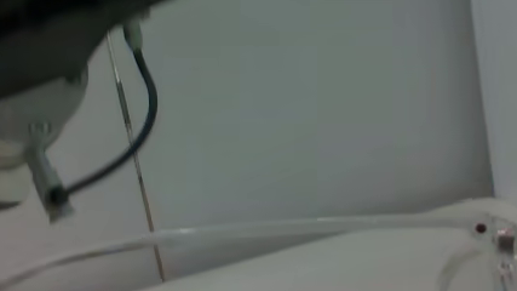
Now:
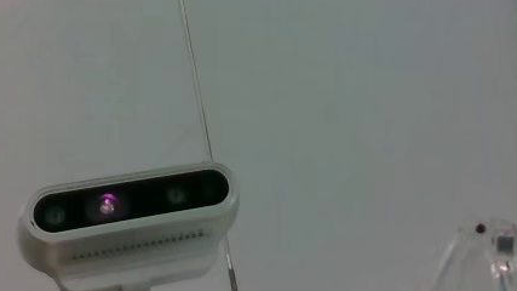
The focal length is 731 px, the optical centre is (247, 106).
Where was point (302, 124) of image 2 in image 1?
out of view
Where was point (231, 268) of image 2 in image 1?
[120, 82]
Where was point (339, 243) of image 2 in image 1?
[225, 56]
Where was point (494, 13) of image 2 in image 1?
out of view
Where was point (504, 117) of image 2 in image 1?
out of view
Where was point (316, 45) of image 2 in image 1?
out of view
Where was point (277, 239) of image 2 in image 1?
[163, 54]
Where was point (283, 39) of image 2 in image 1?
out of view
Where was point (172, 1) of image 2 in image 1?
out of view
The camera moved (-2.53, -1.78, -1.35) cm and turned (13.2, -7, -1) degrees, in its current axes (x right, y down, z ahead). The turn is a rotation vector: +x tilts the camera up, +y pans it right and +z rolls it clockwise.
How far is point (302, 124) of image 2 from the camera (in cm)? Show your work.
Same point in image 1: out of view, so can't triangulate
Estimated depth ~ 73.5 cm
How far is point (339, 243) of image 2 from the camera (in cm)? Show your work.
Same point in image 1: (225, 56)
Lens distortion: small
Corrected for the turn = (225, 56) rotated by (-13.2, 7, 1) degrees = (315, 226)
Shift in x = 315 - 339 = -24 px
Pixels from centre = 315 - 247 = 68 px
Depth = (focal length * move right - pixels from centre * move ahead) / shift = (731 * (-2.53) - 68 * (-1.35)) / (-24) = (-1849.43 - (-91.8)) / (-24) = -1757.63 / (-24) = 73.2 cm
